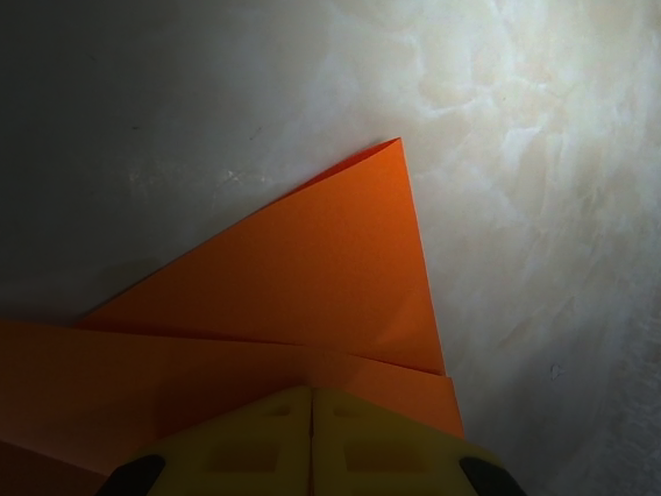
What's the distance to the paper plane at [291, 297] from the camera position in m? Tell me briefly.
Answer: Around 0.084 m.
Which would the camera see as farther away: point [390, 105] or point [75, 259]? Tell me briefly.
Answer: Looks like point [390, 105].
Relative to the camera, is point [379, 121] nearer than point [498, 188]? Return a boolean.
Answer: True
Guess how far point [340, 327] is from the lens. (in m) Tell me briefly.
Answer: The camera is 0.093 m from point [340, 327].
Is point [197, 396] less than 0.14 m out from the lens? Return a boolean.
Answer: True
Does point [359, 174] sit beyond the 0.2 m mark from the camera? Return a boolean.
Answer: False
